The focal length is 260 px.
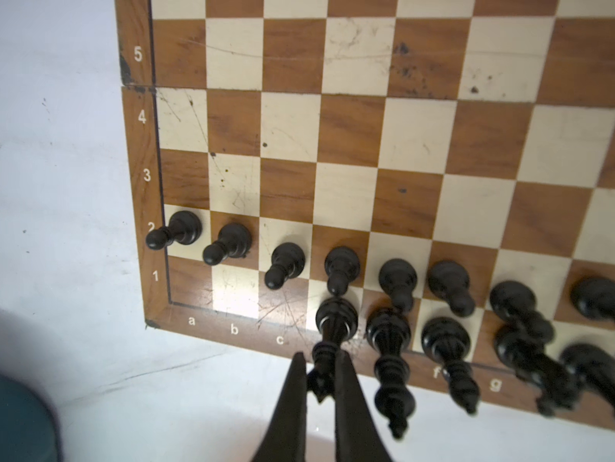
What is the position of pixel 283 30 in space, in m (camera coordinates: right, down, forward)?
(-0.009, -0.074, 0.099)

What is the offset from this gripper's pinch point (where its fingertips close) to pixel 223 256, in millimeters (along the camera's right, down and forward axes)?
(-37, -36, 11)

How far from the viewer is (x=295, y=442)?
0.060 meters

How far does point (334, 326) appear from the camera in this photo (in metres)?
0.111

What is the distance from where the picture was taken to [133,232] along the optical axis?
162 millimetres

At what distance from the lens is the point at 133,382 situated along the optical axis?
0.196 m

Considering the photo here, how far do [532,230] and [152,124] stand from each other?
0.168 metres

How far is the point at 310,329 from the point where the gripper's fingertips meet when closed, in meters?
0.034

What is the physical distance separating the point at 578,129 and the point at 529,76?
2.4 cm

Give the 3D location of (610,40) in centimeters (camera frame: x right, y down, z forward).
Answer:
(9.8, -5.7, 7.6)

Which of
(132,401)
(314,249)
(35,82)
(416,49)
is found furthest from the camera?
(132,401)

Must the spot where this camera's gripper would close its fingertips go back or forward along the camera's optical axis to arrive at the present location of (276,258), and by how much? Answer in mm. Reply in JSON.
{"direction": "forward", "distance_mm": 21}

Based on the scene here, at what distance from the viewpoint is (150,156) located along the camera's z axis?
0.128m

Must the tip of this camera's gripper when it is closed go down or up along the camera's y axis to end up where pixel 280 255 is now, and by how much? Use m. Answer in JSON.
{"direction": "up", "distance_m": 0.036}

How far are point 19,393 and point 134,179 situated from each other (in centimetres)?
21.5

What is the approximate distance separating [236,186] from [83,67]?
0.111 m

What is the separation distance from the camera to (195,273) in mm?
138

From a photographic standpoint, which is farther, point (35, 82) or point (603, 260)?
point (35, 82)

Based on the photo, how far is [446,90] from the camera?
9.1 cm

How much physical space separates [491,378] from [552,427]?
0.180 feet

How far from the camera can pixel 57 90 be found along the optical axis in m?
0.149

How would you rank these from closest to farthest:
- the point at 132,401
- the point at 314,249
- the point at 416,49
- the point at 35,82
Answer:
the point at 416,49 < the point at 314,249 < the point at 35,82 < the point at 132,401

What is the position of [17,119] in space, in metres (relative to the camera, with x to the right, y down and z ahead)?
(-0.176, -0.063, 0.161)

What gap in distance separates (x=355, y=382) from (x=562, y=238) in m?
0.093

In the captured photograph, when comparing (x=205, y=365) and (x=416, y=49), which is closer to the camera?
(x=416, y=49)

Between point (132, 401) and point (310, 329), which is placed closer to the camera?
point (310, 329)
